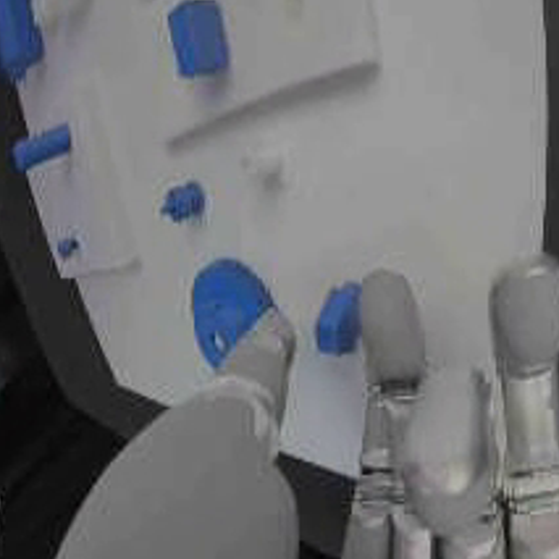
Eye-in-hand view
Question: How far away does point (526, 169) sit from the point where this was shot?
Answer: 9.7cm

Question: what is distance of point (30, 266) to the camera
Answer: 44.6cm

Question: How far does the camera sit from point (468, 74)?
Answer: 10.0cm

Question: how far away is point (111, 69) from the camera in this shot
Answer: 19.6cm

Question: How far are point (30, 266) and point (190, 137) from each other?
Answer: 40.5cm

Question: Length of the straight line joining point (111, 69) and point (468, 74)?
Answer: 18.8cm

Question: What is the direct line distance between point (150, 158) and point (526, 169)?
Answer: 18.2cm

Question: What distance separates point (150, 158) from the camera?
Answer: 20.1cm

